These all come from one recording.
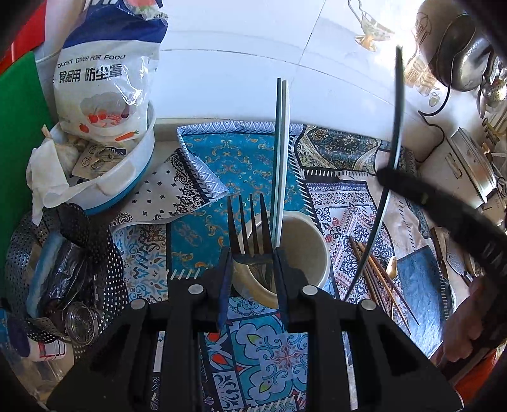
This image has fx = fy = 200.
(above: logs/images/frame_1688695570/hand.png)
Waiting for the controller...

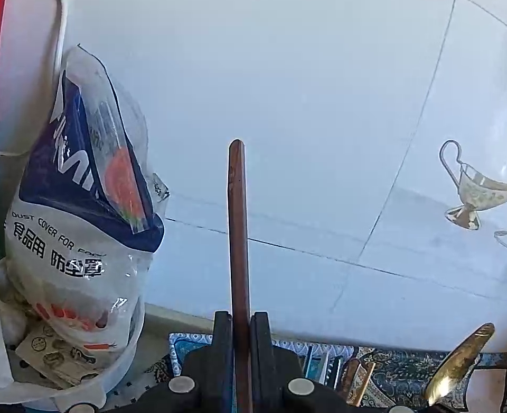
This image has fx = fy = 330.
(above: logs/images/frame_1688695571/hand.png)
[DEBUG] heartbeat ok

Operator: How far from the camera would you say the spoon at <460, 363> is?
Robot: around 116 mm
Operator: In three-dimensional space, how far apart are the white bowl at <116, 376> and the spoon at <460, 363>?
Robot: around 272 mm
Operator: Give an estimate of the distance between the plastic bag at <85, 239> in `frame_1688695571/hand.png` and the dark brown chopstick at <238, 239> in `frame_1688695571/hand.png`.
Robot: around 131 mm
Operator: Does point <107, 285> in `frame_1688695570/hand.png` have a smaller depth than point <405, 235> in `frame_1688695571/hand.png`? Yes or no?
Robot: yes
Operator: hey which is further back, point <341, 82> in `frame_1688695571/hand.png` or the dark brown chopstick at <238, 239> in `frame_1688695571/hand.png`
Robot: point <341, 82> in `frame_1688695571/hand.png`
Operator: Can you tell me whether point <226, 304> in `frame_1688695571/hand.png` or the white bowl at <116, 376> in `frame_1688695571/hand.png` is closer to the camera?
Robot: the white bowl at <116, 376> in `frame_1688695571/hand.png`
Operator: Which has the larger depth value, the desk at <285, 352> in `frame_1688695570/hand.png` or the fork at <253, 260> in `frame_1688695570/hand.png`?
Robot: the desk
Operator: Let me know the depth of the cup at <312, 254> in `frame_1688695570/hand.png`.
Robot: around 185 mm
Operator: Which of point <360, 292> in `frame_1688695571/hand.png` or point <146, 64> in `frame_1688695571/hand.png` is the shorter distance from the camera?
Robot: point <146, 64> in `frame_1688695571/hand.png`
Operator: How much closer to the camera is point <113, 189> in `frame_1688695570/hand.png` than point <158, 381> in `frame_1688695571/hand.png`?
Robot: 159 mm
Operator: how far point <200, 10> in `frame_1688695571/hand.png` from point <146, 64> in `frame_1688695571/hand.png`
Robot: around 66 mm
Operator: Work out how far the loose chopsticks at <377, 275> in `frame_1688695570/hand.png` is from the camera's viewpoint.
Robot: around 278 mm
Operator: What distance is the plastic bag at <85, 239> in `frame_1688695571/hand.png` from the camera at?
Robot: around 205 mm
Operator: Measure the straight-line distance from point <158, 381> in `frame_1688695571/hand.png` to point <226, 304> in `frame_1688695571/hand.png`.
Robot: around 123 mm
